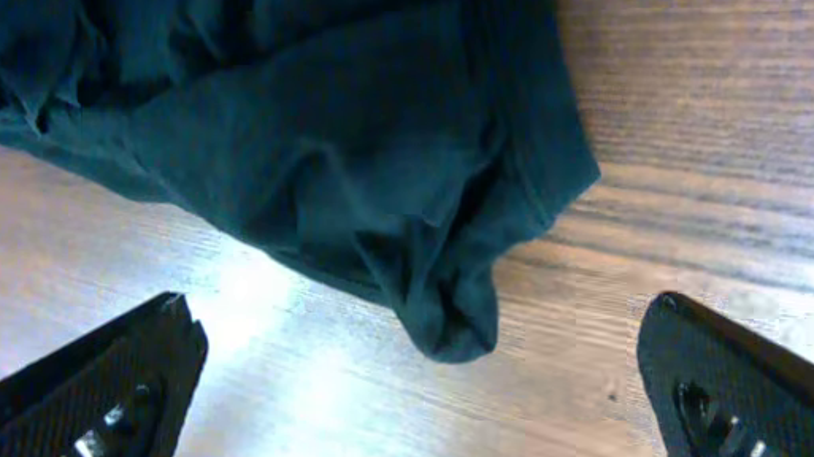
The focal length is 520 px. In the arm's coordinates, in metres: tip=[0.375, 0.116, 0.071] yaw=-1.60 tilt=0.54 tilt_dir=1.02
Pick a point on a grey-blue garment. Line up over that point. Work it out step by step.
Grey-blue garment: at (287, 70)
Spot straight below the gripper: (540, 265)
Offset right in the image ≈ -0.062 m
Offset up in the image ≈ 0.060 m
Image right, in the arm's axes = (cos(yaw), sin(yaw)) = (cos(-1.60), sin(-1.60)) = (-0.029, -1.000)
Image up, in the arm's axes = (-sin(yaw), cos(yaw)) = (1.000, -0.029)
Move = offset right × image right + offset up × image up = -0.062 × (-0.029, -1.000) + 0.060 × (1.000, -0.029) = (0.062, 0.060) m
New position = tip + move = (0.375, 0.116) + (0.062, 0.060) = (0.437, 0.176) m
Distance to move = √(0.062² + 0.060²) = 0.086 m
Lined up already (within 0.02 m)? 0.086 ≥ 0.02, so no
